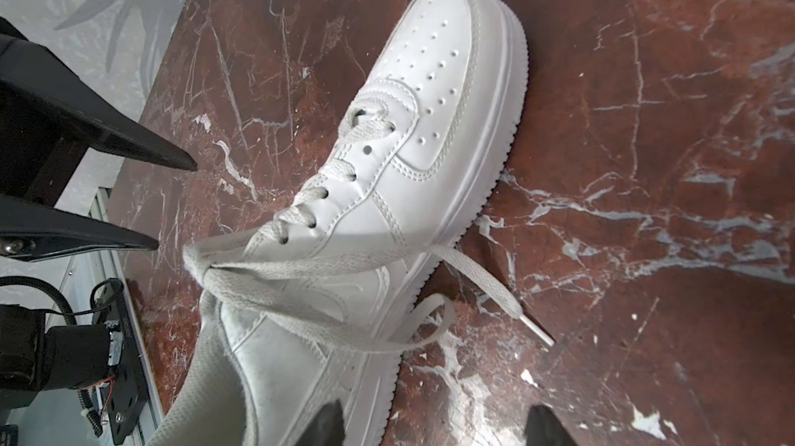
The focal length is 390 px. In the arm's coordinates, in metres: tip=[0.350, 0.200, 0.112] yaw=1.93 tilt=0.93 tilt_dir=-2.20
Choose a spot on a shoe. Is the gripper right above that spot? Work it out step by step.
Shoe: at (313, 314)
Going straight down, the gripper lands at: (564, 371)
Error right in the image ~ -0.077 m
Error up in the image ~ 0.023 m
Image right, in the arm's axes = (cos(yaw), sin(yaw)) = (cos(1.93), sin(1.93)) = (-0.352, 0.936)
Image up, in the arm's axes = (-sin(yaw), cos(yaw)) = (-0.936, -0.352)
Move = error right * image right + error up * image up = -0.077 * (-0.352, 0.936) + 0.023 * (-0.936, -0.352) = (0.006, -0.080) m
Goal = tip + move = (0.350, 0.200) + (0.006, -0.080) = (0.356, 0.120) m
Distance to move = sqrt(0.006**2 + (-0.080)**2) = 0.080 m
Lined up (within 0.02 m)? 0.080 >= 0.02, so no
